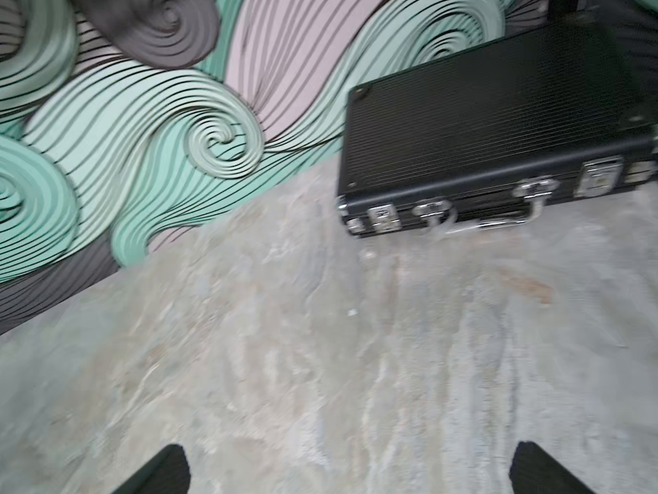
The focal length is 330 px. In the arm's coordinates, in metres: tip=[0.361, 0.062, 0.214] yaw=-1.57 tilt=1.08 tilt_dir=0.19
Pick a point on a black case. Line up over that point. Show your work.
Black case: at (527, 109)
Where the gripper would land: (429, 493)
Error right in the image ≈ 0.145 m
Error up in the image ≈ 0.300 m
Image right, in the arm's axes = (cos(yaw), sin(yaw)) = (cos(-1.57), sin(-1.57)) = (0.001, -1.000)
Image up, in the arm's axes = (-sin(yaw), cos(yaw)) = (1.000, 0.001)
Move = error right × image right + error up × image up = 0.145 × (0.001, -1.000) + 0.300 × (1.000, 0.001) = (0.300, -0.145) m
Target = tip + move = (0.361, 0.062) + (0.300, -0.145) = (0.661, -0.083) m
Distance to move = √(0.300² + (-0.145)²) = 0.333 m
Lined up before the move (within 0.02 m)? 0.333 ≥ 0.02, so no
